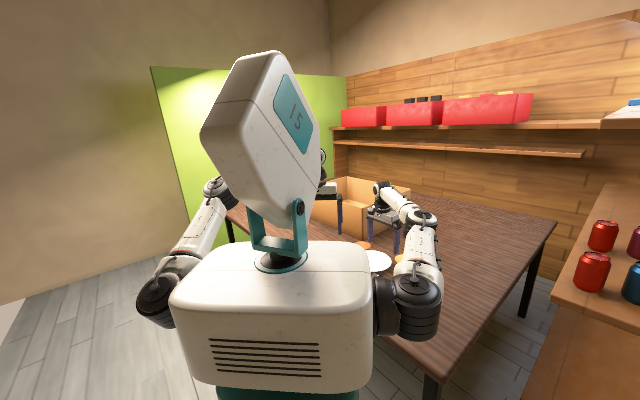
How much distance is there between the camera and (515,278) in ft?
3.258

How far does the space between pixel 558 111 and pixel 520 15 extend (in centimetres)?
94.5

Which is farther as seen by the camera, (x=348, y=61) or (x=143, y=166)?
(x=348, y=61)

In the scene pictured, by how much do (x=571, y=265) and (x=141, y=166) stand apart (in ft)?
10.740

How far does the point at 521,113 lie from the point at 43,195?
3899 mm

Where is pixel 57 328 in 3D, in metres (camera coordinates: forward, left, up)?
(1.858, 1.992, -0.975)

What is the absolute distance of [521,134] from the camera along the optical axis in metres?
1.920

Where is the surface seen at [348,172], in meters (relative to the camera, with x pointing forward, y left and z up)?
(3.533, -0.411, 0.397)

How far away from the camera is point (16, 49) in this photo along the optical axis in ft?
6.285

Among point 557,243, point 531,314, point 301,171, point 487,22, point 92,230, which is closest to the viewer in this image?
point 301,171

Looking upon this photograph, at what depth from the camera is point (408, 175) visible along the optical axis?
2.789m

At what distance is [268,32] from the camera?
309.3cm

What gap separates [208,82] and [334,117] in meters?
1.533

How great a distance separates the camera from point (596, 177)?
166.8 cm

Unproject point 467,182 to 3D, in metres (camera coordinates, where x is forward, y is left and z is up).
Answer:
(2.317, -1.396, 0.166)

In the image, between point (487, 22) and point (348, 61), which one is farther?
point (348, 61)

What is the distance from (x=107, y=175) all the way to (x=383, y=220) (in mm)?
2767

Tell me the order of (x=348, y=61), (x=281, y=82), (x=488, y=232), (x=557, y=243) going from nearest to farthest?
(x=281, y=82)
(x=488, y=232)
(x=557, y=243)
(x=348, y=61)

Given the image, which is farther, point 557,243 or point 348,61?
point 348,61

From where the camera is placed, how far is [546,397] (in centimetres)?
82.5

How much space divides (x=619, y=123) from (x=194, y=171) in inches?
98.43

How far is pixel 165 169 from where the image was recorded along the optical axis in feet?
8.888

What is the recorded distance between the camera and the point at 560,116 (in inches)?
68.07
